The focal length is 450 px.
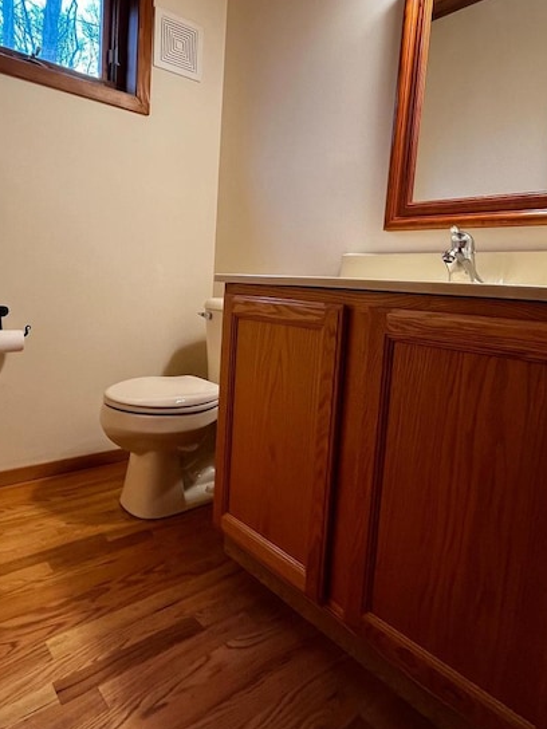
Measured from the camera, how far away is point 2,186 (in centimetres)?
148

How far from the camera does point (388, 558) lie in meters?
0.88

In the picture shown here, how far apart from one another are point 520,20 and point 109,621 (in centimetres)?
184

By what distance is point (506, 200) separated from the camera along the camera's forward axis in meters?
1.20

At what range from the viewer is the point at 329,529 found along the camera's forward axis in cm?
98

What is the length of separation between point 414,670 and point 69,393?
149 cm

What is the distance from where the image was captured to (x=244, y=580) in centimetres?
129

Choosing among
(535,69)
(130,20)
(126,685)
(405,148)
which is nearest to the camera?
(126,685)

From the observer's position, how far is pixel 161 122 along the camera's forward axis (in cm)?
183

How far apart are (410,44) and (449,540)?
1.38 m

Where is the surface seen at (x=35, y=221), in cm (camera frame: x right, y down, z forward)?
(-89, -53, 157)

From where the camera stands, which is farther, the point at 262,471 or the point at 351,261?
the point at 351,261

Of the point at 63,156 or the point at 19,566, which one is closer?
the point at 19,566

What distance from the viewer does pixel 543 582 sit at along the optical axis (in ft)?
2.27

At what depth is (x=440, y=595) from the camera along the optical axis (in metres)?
0.81

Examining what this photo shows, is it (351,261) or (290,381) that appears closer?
(290,381)

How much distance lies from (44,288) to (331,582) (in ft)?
4.60

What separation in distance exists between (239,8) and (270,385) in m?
1.83

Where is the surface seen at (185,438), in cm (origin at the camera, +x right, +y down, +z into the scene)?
(-29, 23, 147)

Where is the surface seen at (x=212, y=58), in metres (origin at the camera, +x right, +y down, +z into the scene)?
(-0.28, -1.40, 1.93)

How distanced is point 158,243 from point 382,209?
975 millimetres

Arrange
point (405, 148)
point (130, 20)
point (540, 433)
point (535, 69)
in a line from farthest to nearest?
point (130, 20) → point (405, 148) → point (535, 69) → point (540, 433)

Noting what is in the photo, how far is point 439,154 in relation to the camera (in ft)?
4.40
